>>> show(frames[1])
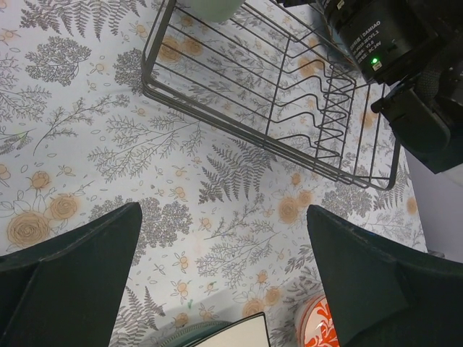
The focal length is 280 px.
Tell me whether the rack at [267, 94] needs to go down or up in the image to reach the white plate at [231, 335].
Down

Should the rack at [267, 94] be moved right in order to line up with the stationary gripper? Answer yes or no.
No

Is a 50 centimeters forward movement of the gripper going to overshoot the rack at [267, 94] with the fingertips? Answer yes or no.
Yes

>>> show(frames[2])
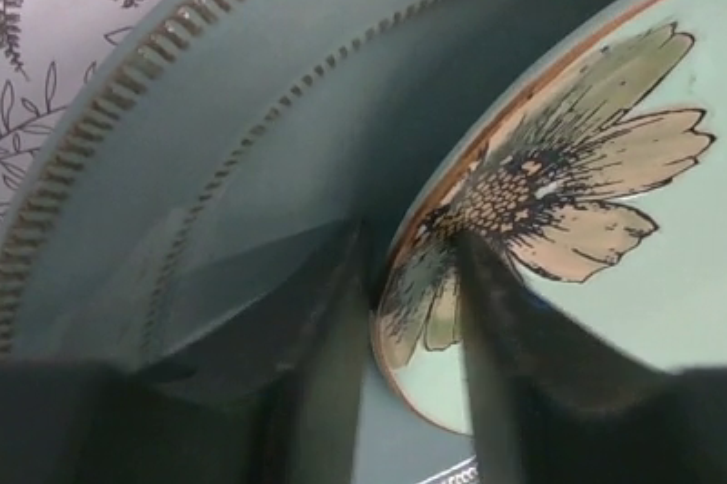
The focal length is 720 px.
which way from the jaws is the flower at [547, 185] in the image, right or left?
Right

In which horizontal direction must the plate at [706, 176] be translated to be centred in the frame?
Left

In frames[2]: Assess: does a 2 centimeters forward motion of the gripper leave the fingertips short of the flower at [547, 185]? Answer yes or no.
No

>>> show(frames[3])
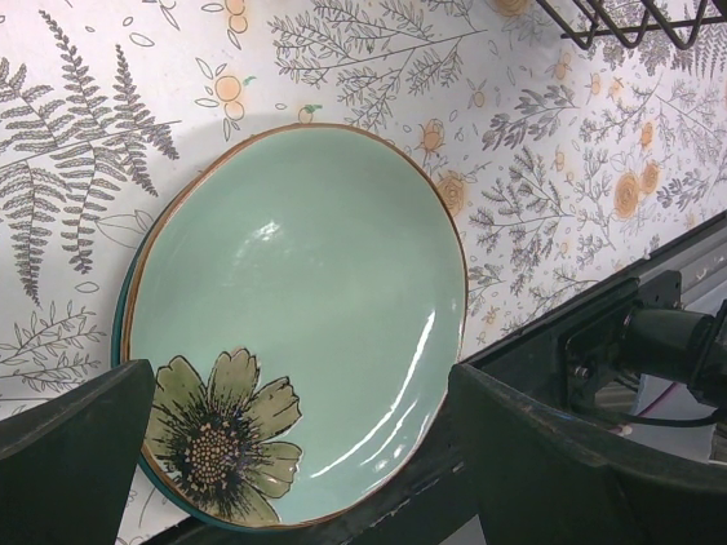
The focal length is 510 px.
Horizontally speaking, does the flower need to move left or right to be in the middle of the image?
Right

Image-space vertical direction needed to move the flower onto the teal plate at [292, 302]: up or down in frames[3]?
Up

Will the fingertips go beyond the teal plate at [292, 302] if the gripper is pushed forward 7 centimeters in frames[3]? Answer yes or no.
No

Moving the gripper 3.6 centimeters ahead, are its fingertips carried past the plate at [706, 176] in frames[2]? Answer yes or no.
Yes

